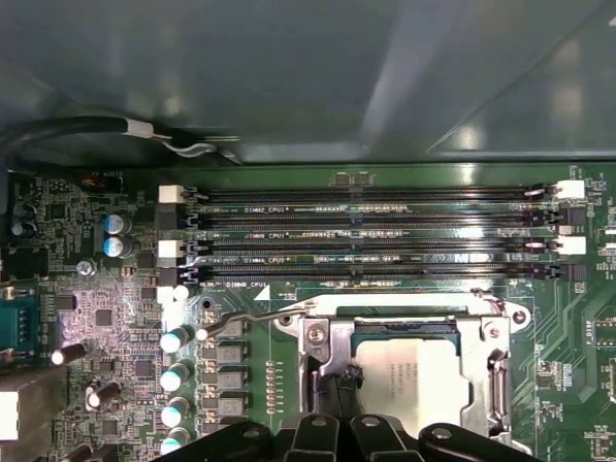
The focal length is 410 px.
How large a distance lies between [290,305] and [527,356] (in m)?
0.100

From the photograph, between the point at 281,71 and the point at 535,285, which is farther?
the point at 535,285

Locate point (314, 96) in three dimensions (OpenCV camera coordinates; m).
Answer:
(0.002, -0.034, 0.104)

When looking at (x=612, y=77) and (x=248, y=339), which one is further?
(x=248, y=339)

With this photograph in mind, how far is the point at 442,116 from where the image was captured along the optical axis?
0.116 m

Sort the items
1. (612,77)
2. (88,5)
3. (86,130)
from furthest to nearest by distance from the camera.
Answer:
(86,130)
(612,77)
(88,5)

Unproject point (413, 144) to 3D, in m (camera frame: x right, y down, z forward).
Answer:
(0.038, -0.031, 0.149)

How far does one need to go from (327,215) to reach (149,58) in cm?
9.8

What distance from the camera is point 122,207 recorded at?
0.172m

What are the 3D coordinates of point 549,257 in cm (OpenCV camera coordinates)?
(9.4, 1.0, 15.8)

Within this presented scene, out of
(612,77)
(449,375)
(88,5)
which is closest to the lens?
(88,5)

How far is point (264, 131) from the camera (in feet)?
0.451

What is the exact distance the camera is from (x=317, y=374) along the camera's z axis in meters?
0.157

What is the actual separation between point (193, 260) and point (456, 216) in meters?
0.107

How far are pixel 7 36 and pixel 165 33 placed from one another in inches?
1.14

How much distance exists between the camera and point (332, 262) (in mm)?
168

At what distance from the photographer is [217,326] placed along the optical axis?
0.542 feet

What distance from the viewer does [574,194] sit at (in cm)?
15.0

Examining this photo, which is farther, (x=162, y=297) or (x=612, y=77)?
(x=162, y=297)

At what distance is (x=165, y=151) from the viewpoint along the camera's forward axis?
15.3 cm

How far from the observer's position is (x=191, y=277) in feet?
0.509

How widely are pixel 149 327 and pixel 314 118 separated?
0.112 m

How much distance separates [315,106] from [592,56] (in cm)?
6.3
